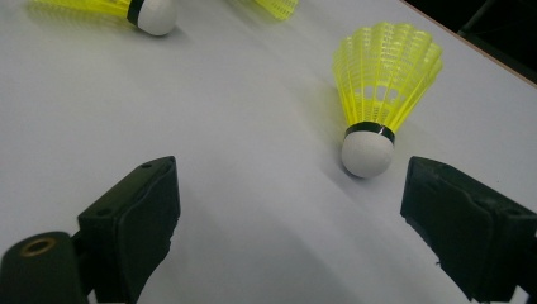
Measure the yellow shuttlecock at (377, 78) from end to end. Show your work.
Real size ~ 7.2 cm
Edge pixels: (343, 142), (407, 24)
Size in pixels = sqrt((407 - 343)**2 + (142 - 24)**2) = 134 px
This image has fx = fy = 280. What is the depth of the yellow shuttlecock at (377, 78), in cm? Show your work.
Depth = focal length * real size / size in pixels = 280 * 7.2 / 134 = 15.0 cm
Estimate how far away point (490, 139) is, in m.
0.224
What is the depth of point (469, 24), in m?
1.320
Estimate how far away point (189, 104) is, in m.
0.152
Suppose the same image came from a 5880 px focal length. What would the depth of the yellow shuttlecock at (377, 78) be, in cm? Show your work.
Depth = focal length * real size / size in pixels = 5880 * 7.2 / 134 = 315.9 cm
